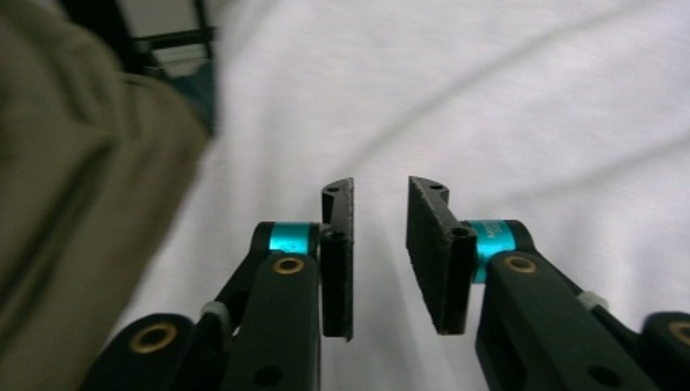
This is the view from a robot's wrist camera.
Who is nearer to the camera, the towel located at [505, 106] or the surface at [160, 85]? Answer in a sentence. The towel located at [505, 106] is closer to the camera.
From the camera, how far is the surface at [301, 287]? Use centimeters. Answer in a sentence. It's 6.2 centimeters away.
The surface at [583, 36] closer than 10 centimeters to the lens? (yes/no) No.
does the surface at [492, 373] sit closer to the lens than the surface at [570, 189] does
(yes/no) Yes.
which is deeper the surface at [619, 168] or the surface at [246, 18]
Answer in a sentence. My answer is the surface at [246, 18].
